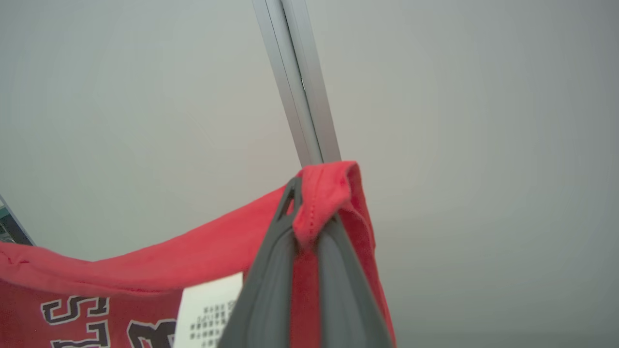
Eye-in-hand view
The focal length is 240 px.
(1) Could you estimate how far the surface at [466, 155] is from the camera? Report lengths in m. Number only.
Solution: 0.336
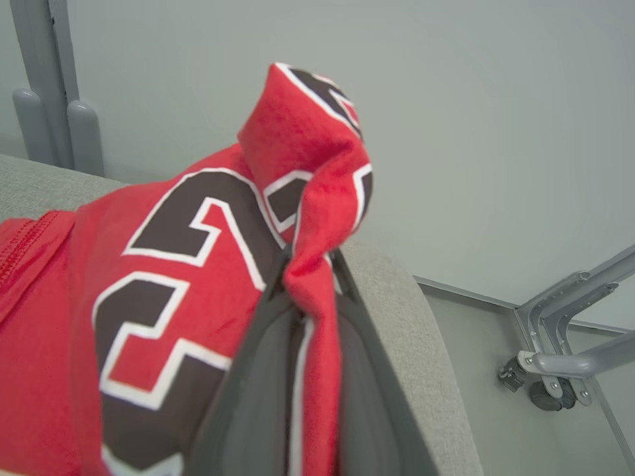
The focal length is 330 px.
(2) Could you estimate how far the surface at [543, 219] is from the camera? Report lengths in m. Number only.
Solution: 0.612
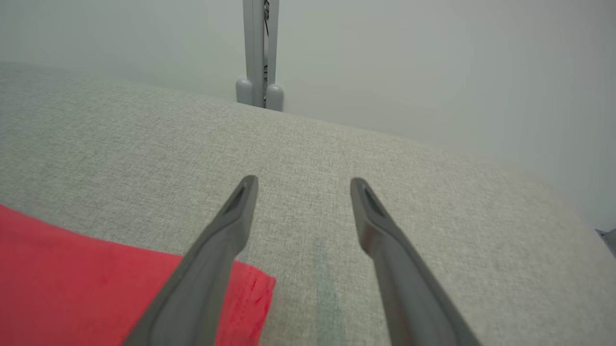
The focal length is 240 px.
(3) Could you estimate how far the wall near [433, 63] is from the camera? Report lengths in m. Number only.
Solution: 0.418
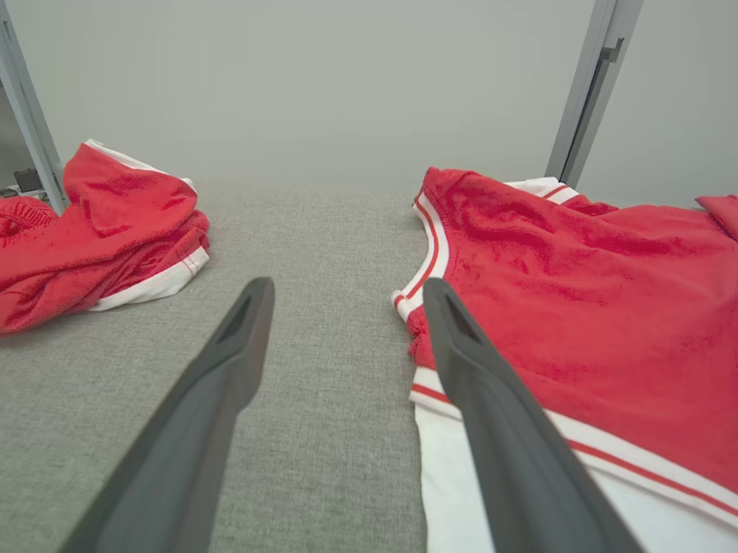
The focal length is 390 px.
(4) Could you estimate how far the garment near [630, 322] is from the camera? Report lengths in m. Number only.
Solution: 0.236
